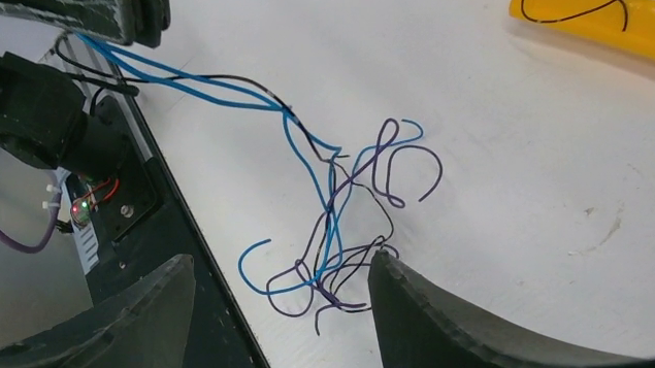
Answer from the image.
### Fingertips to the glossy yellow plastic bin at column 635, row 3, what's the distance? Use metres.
0.274

